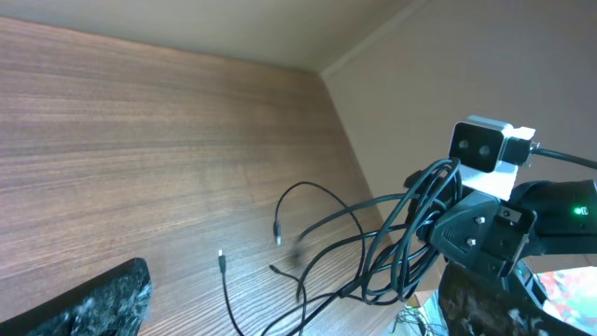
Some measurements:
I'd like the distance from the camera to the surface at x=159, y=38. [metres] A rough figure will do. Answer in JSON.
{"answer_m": 0.63}
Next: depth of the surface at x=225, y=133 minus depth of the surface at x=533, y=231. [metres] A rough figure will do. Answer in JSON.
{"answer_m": 0.37}
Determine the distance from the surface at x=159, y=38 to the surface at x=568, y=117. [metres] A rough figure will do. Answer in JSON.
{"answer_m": 0.92}
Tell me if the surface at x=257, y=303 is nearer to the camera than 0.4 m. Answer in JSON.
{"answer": false}
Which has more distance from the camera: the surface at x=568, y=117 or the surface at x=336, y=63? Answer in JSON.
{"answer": "surface at x=336, y=63"}
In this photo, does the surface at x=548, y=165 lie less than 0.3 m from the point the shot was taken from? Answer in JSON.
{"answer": false}
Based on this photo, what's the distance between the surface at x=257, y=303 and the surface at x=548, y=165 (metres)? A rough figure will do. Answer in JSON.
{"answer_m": 0.73}
